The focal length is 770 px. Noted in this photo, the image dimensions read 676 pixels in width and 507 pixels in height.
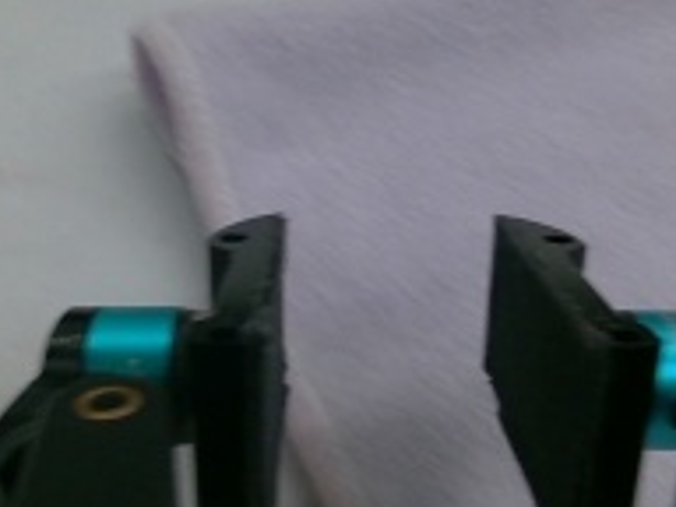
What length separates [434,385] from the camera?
133 millimetres

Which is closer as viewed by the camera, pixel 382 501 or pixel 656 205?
pixel 382 501

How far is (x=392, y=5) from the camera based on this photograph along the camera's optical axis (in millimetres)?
193

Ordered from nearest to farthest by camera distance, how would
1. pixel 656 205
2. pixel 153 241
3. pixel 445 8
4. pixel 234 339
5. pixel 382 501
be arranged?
pixel 234 339 < pixel 382 501 < pixel 153 241 < pixel 656 205 < pixel 445 8

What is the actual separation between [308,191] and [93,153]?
0.043 metres

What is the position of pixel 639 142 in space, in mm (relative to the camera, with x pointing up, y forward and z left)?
(26, 177, -69)

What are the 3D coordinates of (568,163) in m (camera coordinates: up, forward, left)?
(0.020, 0.170, -0.051)

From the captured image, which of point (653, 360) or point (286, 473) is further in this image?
point (286, 473)

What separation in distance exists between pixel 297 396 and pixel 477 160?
6.9cm

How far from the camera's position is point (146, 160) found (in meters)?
0.152

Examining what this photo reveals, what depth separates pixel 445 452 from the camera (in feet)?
0.416

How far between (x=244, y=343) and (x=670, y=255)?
0.382ft

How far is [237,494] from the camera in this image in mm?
75

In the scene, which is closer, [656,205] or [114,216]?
[114,216]

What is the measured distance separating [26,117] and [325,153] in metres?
0.062

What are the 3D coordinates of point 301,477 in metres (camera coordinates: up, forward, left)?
(-0.035, 0.121, 0.006)

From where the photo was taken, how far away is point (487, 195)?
6.33 inches

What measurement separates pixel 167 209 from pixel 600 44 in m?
0.120

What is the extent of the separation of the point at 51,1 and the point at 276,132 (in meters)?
0.064

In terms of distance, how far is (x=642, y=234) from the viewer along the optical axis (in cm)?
16.1

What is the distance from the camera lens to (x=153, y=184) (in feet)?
0.488

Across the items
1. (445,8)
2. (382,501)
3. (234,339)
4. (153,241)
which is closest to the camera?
(234,339)

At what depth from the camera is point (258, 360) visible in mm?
73
